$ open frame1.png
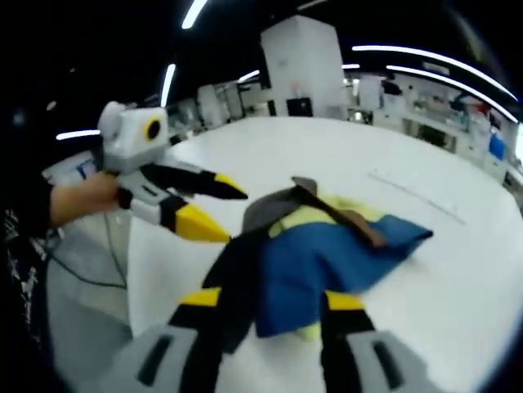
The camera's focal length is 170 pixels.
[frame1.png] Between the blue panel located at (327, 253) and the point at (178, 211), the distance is 5.4 in.
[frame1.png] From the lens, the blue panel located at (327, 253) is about 6.0 in away.
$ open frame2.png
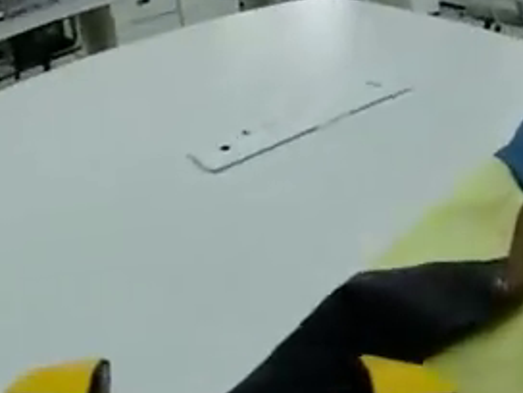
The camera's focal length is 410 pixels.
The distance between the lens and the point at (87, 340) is 8.9 in.
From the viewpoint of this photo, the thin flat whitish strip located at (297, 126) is 16.9 in away.
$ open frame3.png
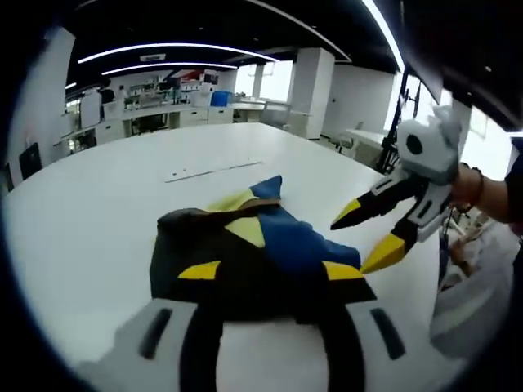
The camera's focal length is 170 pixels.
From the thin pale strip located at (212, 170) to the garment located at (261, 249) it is 12.7 in.
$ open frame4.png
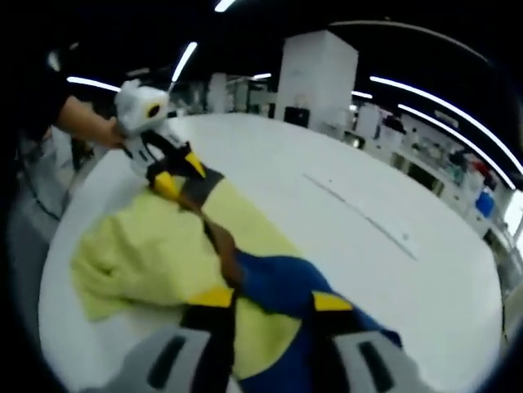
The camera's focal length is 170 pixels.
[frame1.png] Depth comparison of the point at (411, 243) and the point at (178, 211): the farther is the point at (411, 243).
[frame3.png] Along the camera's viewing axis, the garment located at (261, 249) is 6.7 in out.
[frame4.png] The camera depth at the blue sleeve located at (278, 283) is 5.5 in.
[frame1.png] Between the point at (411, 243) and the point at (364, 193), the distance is 6.7 in.
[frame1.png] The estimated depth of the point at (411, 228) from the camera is 6.6 in.
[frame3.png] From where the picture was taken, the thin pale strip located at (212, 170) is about 17.2 in away.
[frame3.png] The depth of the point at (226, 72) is 239.4 in.
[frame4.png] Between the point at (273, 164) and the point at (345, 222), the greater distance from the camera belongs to the point at (273, 164).
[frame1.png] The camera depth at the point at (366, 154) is 18.4 in.
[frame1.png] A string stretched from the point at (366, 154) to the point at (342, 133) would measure 11.1 in.
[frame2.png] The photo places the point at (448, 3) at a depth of 169.7 in.
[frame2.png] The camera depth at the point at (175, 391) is 7.8 in.
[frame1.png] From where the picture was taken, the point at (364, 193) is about 12.3 in away.
